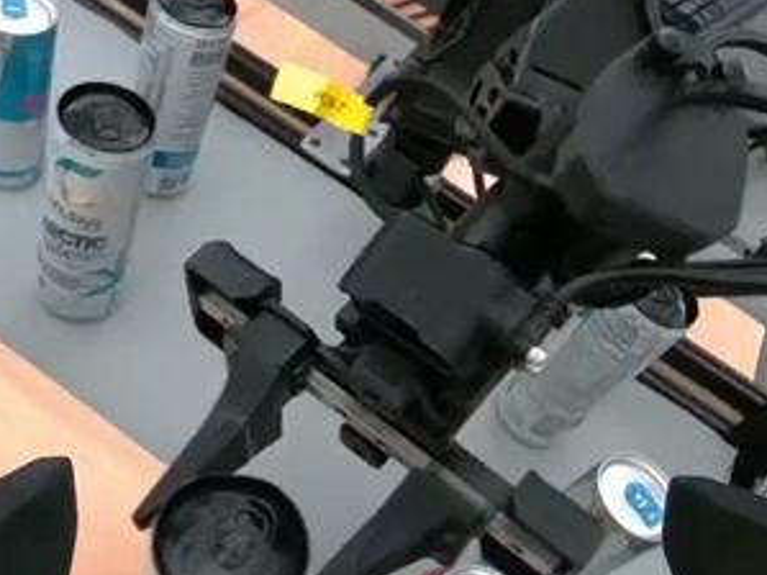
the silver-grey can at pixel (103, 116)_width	5.2 cm
